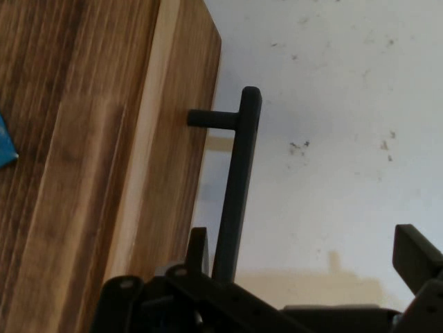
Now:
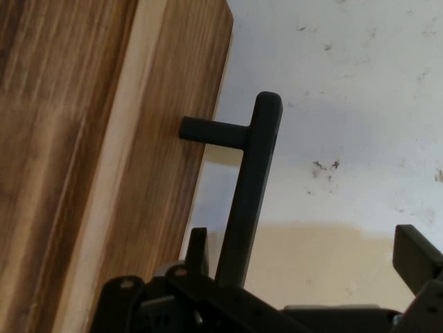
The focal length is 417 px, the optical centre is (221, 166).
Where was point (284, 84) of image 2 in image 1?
[263, 87]
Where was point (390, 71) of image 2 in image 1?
[342, 71]
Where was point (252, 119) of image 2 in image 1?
[240, 108]
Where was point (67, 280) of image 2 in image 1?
[118, 216]
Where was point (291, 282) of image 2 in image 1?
[279, 235]
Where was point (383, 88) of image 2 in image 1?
[338, 84]
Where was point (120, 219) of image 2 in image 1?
[151, 176]
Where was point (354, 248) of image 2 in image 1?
[325, 204]
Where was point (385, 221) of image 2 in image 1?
[346, 182]
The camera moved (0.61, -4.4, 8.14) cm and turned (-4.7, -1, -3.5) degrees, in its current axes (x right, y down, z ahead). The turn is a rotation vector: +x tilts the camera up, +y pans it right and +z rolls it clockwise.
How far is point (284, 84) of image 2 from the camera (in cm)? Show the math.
Match in image 1: (263, 87)
Lens distortion: small
Corrected for the turn = (263, 87) rotated by (4.7, 1, 3.5) degrees = (277, 54)
Parallax in y = 54 - 84 = -30 px
Pixels from centre = 54 - 166 = -112 px
Depth = (focal length × move down - pixels from centre × move ahead) / parallax = (417 × (-4.4) - (-112) × 8.14) / (-30) = (-1834.8 - (-911.68)) / (-30) = -923.12 / (-30) = 30.8 cm
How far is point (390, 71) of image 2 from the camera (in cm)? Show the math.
Match in image 1: (342, 71)
Lens distortion: small
Corrected for the turn = (342, 71) rotated by (4.7, 1, 3.5) degrees = (359, 42)
Parallax in x = 359 - 390 = -31 px
Pixels from centre = 359 - 221 = 138 px
Depth = (focal length × move right - pixels from centre × move ahead) / parallax = (417 × 0.61 - 138 × 8.14) / (-31) = (254.37 - 1123.32) / (-31) = -868.95 / (-31) = 28.0 cm
